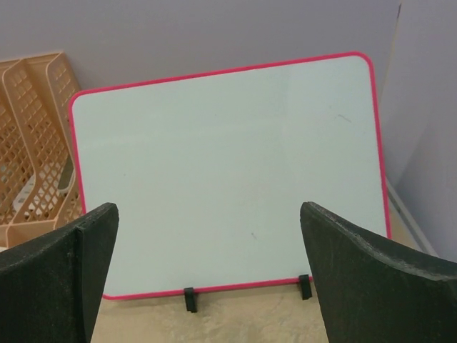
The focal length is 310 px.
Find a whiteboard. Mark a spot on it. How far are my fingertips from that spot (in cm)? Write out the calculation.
Where the fingertips would meet: at (208, 208), depth ≈ 15.0 cm
Whiteboard: at (211, 148), depth ≈ 41.6 cm
Ahead = object depth - fingertip depth = 41.6 - 15.0 = 26.6 cm
Right of the fingertips ≈ 0.1 cm
Down from the fingertips ≈ -5.3 cm
Distance = √(ahead² + right² + down²) = √(26.6² + 0.1² + (-5.3)²) = 27.1 cm
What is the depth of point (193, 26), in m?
0.556
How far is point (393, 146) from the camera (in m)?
0.589
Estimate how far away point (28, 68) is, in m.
0.587
